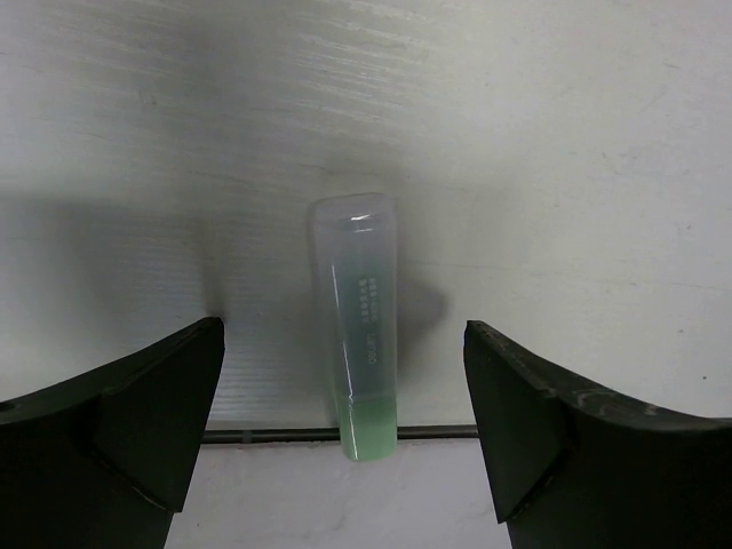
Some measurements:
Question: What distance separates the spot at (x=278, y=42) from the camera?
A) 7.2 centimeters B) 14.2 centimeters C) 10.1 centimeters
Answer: C) 10.1 centimeters

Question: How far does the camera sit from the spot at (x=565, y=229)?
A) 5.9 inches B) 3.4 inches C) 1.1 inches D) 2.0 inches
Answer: A) 5.9 inches

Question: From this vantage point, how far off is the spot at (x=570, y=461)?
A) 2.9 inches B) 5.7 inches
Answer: A) 2.9 inches

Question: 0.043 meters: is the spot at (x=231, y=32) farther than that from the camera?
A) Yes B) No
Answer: A) Yes

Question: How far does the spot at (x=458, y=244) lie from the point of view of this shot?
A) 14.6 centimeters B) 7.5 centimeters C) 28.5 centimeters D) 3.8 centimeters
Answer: A) 14.6 centimeters

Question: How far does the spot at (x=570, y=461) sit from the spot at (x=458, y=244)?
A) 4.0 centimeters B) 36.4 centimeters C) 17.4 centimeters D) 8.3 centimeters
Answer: D) 8.3 centimeters

